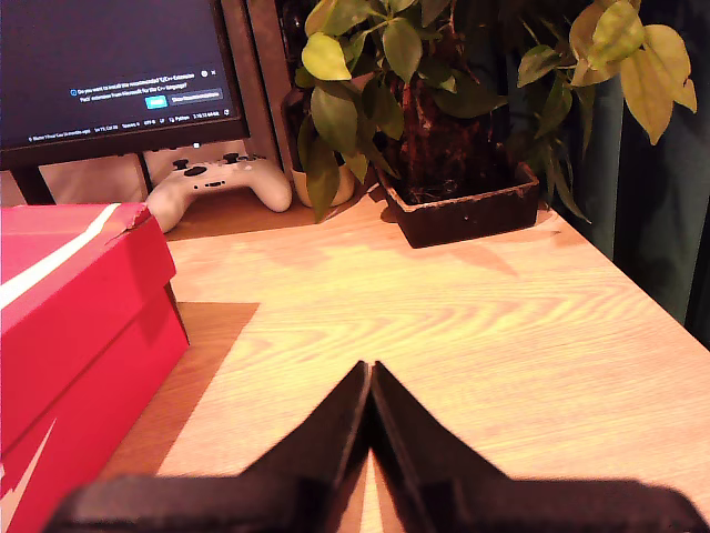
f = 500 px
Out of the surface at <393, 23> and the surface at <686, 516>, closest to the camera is the surface at <686, 516>.
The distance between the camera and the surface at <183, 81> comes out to 40.1 cm.
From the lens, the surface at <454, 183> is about 49.7 cm away.
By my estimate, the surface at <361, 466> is 10.6 cm from the camera.
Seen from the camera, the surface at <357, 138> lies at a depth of 43.7 cm.
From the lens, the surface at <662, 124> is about 36.1 cm away.
